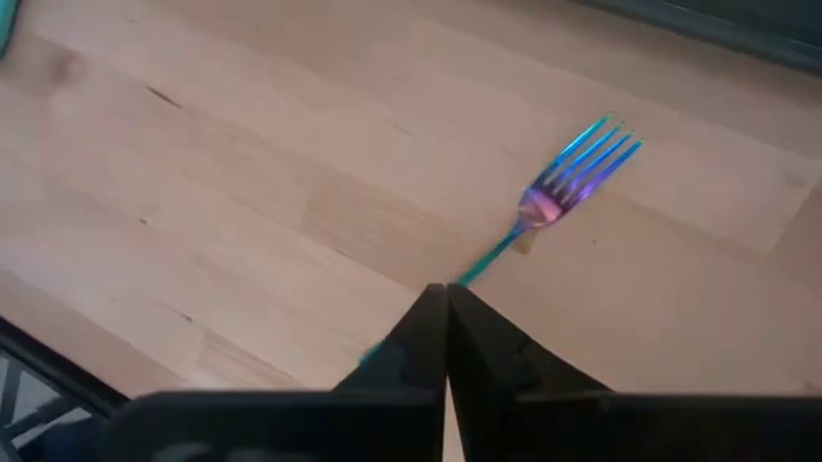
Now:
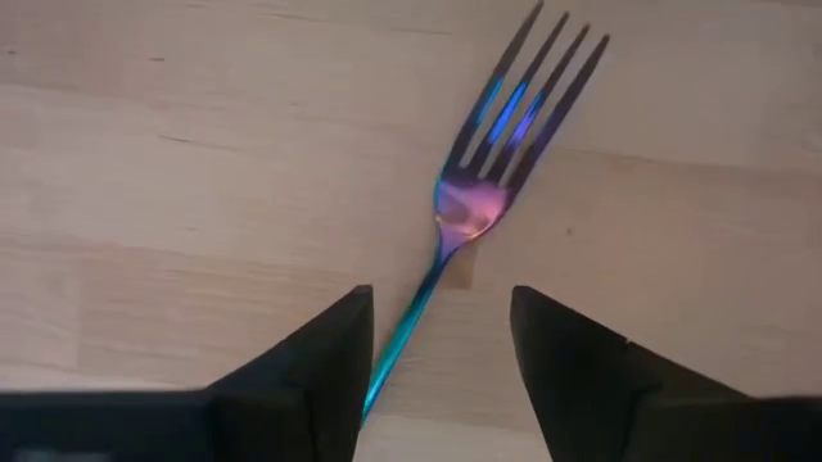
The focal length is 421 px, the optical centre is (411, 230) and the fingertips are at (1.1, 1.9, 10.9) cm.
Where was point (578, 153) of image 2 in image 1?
[615, 197]
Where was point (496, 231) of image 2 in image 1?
[551, 227]
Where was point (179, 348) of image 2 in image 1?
[352, 236]
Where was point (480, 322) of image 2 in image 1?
[526, 273]
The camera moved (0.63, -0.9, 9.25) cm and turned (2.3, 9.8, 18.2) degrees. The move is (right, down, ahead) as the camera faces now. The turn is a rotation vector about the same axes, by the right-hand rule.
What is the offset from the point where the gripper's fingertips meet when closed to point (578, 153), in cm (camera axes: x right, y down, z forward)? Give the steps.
Match in image 1: (615, 197)
Lens distortion: small
Without the rotation = (615, 197) rotated by (-2.3, -9.8, -18.2) degrees = (516, 168)
Disparity in x = 516 - 578 = -62 px
Pixels from centre = 516 - 411 = 105 px
Depth = (focal length * move right - pixels from centre * move ahead) / disparity = (421 * 0.63 - 105 * 9.25) / (-62) = (265.23 - 971.25) / (-62) = -706.02 / (-62) = 11.4 cm
Right of the camera = (x - centre x) * depth / focal length = (578 - 411) * 11.4 / 421 = 4.5 cm
Down from the camera = (y - centre y) * depth / focal length = (153 - 230) * 11.4 / 421 = -2.1 cm
Offset = (right, down, depth) - fingertips = (4.5, -2.1, 11.4) - (1.1, 1.9, 10.9) = (3.4, -4.0, 0.5) cm
Between the fingers? no
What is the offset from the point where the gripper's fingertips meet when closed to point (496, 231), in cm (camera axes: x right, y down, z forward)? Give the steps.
Match in image 1: (551, 227)
Lens distortion: small
Without the rotation = (551, 227) rotated by (-2.3, -9.8, -18.2) degrees = (471, 213)
Disparity in x = 471 - 496 = -25 px
Pixels from centre = 471 - 411 = 60 px
Depth = (focal length * move right - pixels from centre * move ahead) / disparity = (421 * 0.63 - 60 * 9.25) / (-25) = (265.23 - 555) / (-25) = -289.77 / (-25) = 11.6 cm
Right of the camera = (x - centre x) * depth / focal length = (496 - 411) * 11.6 / 421 = 2.3 cm
Down from the camera = (y - centre y) * depth / focal length = (231 - 230) * 11.6 / 421 = 0.0 cm
Offset = (right, down, depth) - fingertips = (2.3, 0.0, 11.6) - (1.1, 1.9, 10.9) = (1.2, -1.9, 0.7) cm
Between the fingers? maybe
